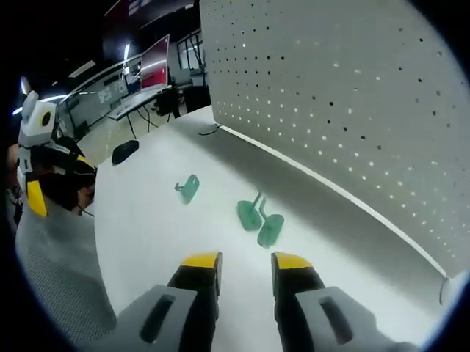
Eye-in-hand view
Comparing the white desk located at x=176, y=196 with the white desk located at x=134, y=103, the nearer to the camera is the white desk located at x=176, y=196.
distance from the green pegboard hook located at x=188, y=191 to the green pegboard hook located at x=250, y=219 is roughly 107 mm
